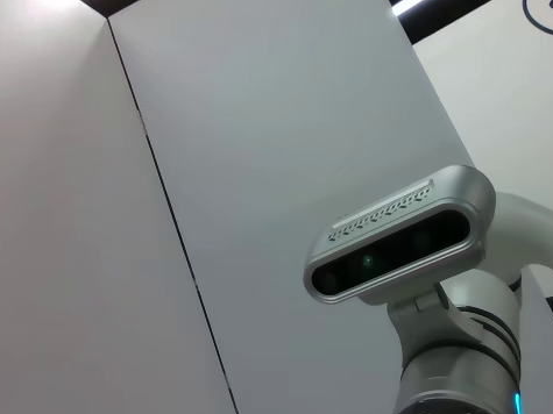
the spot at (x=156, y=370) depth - 95.4 centimeters
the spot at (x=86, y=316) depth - 86.8 centimeters
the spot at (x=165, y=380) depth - 96.5 centimeters
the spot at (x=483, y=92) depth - 388.8 centimeters
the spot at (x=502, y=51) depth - 393.6 centimeters
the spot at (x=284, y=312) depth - 108.3 centimeters
